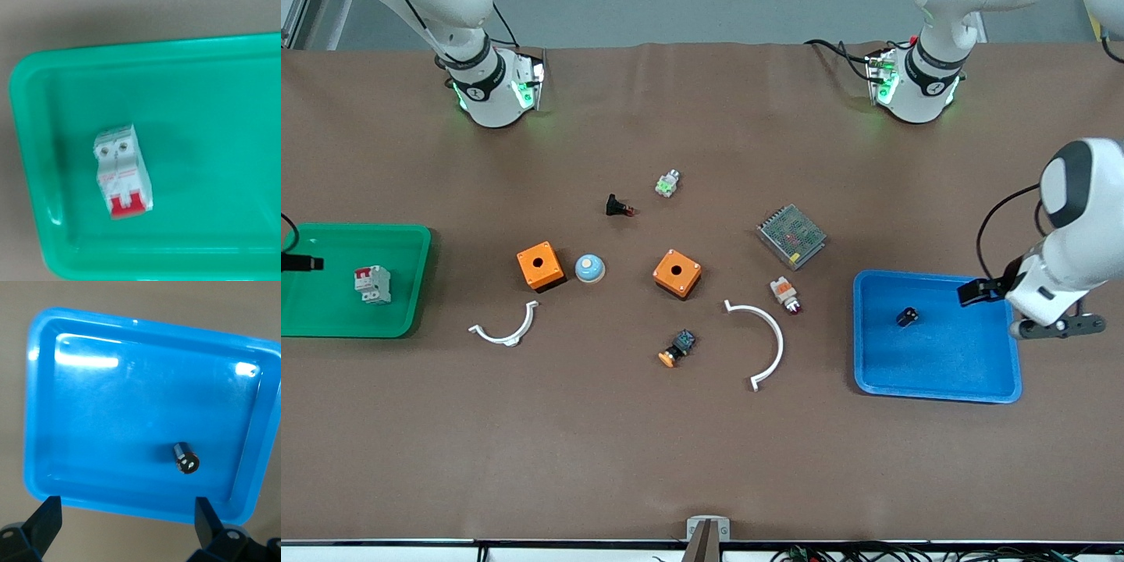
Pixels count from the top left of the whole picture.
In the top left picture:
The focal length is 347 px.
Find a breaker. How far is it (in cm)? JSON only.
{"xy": [121, 172], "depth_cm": 29.7}
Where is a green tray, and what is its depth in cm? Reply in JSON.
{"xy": [26, 133], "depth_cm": 33.1}
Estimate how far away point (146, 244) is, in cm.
41.0
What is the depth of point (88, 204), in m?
0.395
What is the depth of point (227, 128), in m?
0.335
